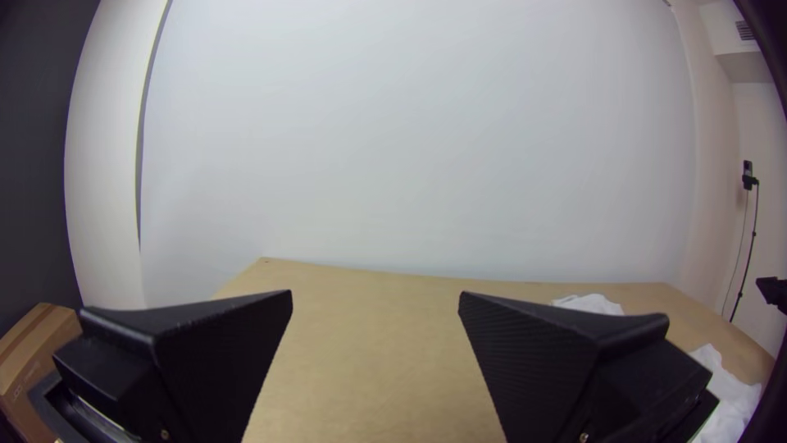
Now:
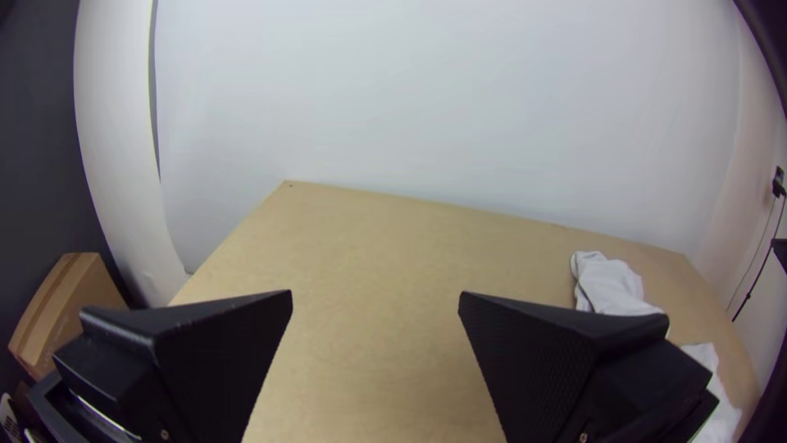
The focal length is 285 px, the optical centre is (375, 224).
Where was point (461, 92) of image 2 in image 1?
[425, 165]
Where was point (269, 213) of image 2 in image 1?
[246, 285]
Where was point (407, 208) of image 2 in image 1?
[381, 281]
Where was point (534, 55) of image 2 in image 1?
[490, 122]
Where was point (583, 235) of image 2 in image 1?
[558, 285]
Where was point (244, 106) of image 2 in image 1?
[224, 182]
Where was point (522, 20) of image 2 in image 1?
[477, 89]
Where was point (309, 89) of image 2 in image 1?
[284, 168]
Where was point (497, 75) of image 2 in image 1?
[457, 145]
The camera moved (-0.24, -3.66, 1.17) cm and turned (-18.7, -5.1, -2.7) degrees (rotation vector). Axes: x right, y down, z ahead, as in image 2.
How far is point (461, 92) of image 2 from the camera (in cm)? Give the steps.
In image 1: (425, 165)
Lens distortion: too large to triangulate
Estimated depth ~ 45.3 cm
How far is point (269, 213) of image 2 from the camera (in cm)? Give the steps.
In image 1: (246, 285)
Lens distortion: too large to triangulate
Estimated depth ~ 45.5 cm
